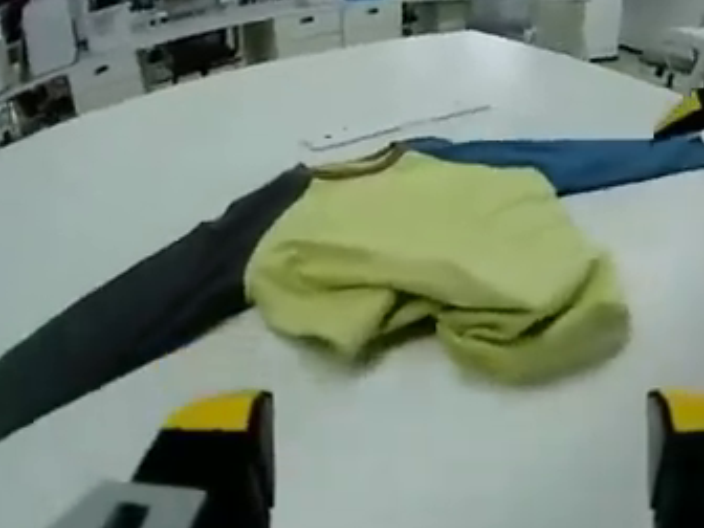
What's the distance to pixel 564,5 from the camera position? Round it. 10 ft
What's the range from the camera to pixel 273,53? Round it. 8 ft
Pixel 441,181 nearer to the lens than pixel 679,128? No
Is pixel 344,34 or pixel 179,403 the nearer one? Pixel 179,403
